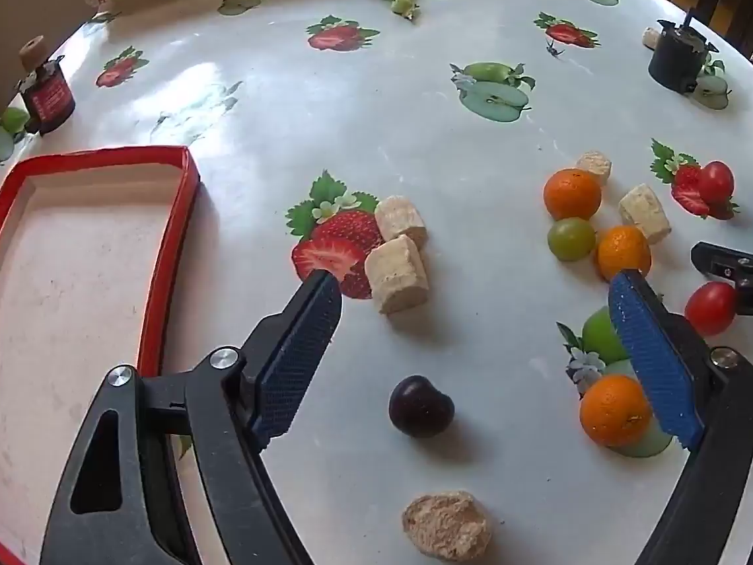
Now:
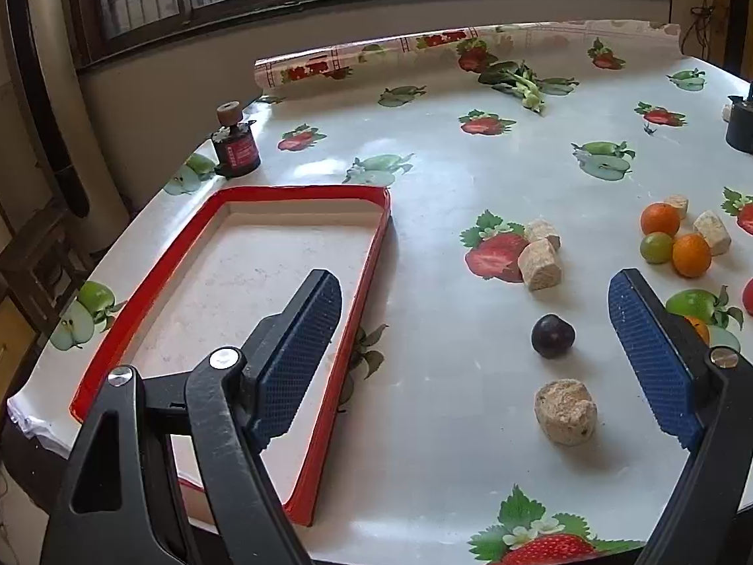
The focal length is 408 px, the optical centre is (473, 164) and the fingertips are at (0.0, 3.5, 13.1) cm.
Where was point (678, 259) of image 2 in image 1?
[608, 264]
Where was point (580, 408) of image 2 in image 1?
[468, 535]
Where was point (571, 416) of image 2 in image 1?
[455, 548]
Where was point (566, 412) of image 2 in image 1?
[449, 541]
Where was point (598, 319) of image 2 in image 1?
[486, 357]
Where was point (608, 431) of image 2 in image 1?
[508, 531]
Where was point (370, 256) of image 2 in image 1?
[161, 258]
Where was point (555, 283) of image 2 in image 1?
[420, 301]
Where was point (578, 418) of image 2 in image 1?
[466, 551]
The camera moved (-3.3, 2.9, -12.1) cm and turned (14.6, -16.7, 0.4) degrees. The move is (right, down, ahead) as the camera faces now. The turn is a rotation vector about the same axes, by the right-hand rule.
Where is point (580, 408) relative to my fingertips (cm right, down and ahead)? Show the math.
Same point in image 1: (468, 535)
Lens distortion: too large to triangulate
Estimated depth ~ 18.3 cm
Right of the camera ~ 5.7 cm
Down from the camera ~ 12.9 cm
Offset = (right, down, depth) - fingertips = (5.7, 12.9, 18.3) - (0.0, 3.5, 13.1) = (5.7, 9.4, 5.2) cm
Between the fingers? no
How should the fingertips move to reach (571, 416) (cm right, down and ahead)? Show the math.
Same point in image 1: (455, 548)
Lens distortion: too large to triangulate
Estimated depth ~ 18.0 cm
Right of the camera ~ 5.1 cm
Down from the camera ~ 13.2 cm
Offset = (right, down, depth) - fingertips = (5.1, 13.2, 18.0) - (0.0, 3.5, 13.1) = (5.1, 9.7, 4.9) cm
Between the fingers? no
